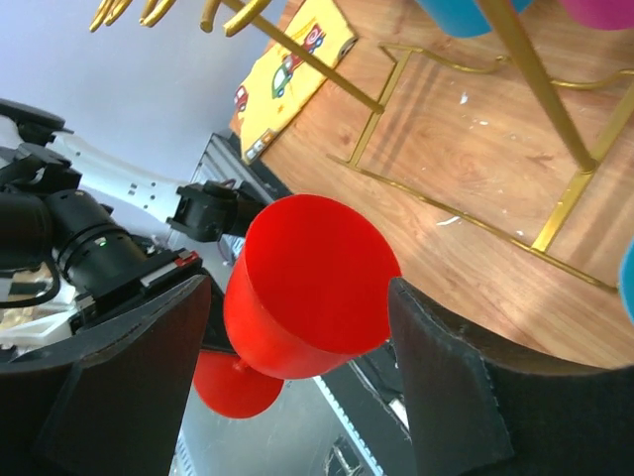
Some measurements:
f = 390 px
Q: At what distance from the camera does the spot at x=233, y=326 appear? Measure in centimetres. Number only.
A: 19.2
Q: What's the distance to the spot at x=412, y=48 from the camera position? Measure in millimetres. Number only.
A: 487
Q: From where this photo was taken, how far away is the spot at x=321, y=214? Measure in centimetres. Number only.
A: 19.3
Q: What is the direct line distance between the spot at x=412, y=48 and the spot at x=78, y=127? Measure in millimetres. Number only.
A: 610
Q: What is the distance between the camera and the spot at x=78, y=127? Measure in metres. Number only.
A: 0.713
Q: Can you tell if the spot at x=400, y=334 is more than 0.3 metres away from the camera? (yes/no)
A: No.
